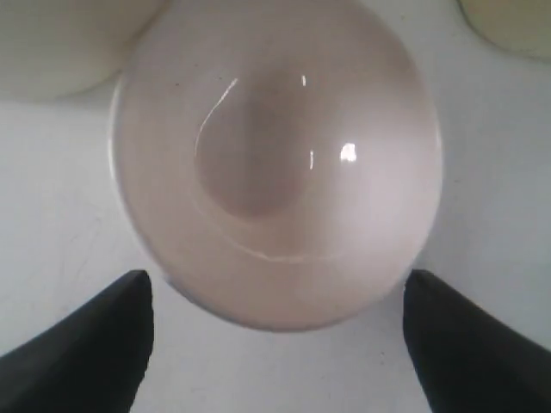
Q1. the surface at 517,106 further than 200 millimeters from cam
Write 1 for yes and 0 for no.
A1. 1

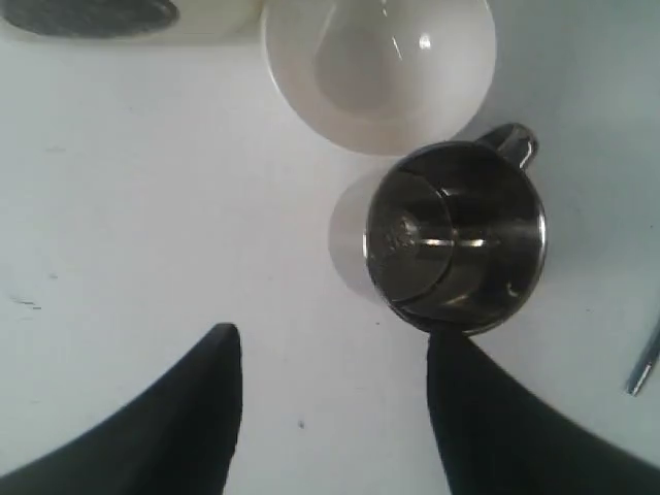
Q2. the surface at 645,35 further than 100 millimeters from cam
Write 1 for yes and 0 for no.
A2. 1

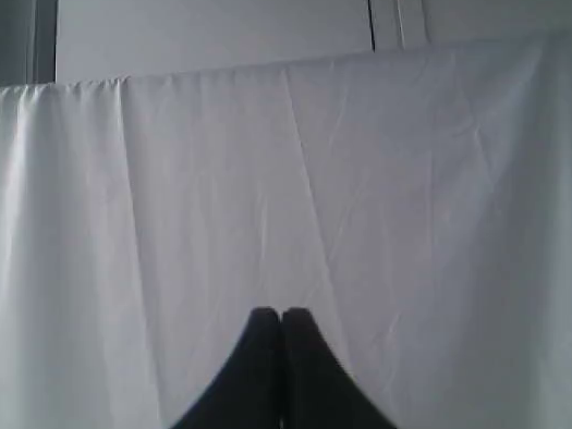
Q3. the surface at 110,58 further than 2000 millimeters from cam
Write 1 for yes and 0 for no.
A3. 0

